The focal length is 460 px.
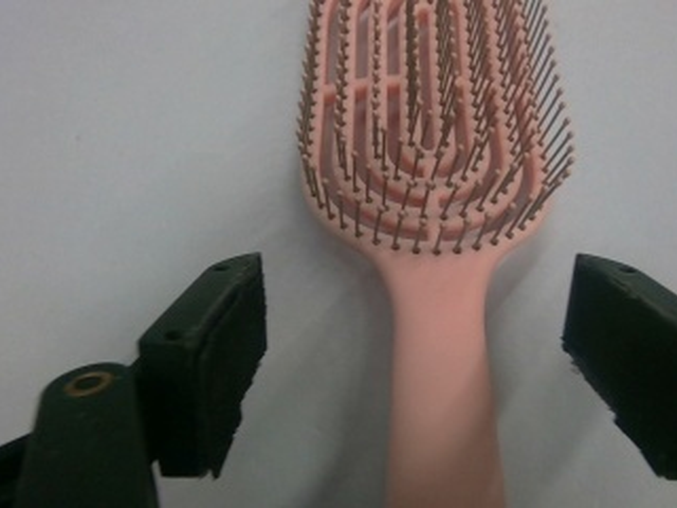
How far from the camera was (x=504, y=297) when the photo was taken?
0.409 feet

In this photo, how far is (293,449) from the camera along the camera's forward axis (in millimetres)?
116

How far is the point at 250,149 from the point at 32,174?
0.222 ft

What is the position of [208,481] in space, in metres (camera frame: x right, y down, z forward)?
(-0.032, 0.056, 0.115)

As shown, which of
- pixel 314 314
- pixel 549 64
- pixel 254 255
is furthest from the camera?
pixel 549 64

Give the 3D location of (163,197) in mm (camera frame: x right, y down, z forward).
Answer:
(-52, -17, 144)

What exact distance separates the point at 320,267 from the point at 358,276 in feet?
0.037

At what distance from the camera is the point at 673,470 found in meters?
0.065

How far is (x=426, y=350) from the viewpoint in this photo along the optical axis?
10.0 cm

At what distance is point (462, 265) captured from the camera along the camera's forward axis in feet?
0.349

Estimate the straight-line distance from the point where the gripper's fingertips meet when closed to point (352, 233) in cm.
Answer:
2.0

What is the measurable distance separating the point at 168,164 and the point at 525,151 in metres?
0.107

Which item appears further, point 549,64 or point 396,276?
point 549,64

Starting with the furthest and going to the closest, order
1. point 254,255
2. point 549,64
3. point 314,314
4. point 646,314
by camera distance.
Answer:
point 549,64
point 314,314
point 254,255
point 646,314

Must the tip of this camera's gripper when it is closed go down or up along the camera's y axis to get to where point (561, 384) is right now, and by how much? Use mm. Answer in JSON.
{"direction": "down", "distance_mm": 27}

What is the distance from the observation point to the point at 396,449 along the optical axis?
0.282 ft

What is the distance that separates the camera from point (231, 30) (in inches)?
6.45

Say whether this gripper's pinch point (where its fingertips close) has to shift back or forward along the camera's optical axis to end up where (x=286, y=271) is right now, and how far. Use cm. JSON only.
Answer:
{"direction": "forward", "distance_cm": 2.0}

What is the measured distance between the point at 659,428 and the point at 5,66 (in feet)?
0.692

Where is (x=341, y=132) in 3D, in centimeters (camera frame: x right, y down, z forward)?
(0.1, -3.4, 12.9)

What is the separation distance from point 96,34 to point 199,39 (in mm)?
37

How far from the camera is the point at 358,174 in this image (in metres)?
0.122

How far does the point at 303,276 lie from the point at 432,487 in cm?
6.9

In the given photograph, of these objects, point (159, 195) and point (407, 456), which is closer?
point (407, 456)

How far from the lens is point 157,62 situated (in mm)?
162

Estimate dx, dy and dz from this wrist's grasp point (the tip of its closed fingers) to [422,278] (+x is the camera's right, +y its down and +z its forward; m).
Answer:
(0.000, -0.002, -0.006)

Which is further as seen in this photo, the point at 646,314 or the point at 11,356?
the point at 11,356
